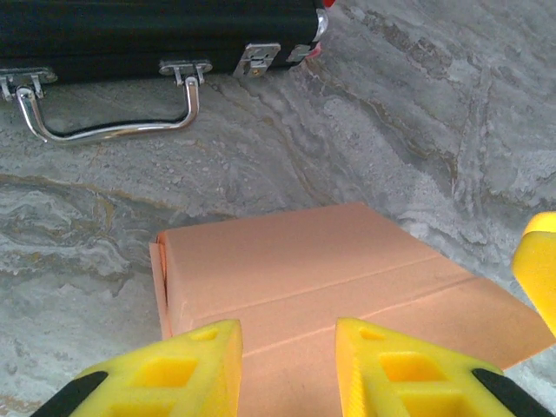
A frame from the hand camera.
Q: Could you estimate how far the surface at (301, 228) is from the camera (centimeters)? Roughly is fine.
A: 22 centimeters.
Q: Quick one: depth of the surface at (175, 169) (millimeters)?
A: 245 millimeters.
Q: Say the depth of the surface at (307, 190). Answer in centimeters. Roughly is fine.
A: 29 centimeters.
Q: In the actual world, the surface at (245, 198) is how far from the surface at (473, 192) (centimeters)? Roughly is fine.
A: 26 centimeters.
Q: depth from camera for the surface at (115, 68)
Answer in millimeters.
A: 211 millimeters.
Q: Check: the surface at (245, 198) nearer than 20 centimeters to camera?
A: No.
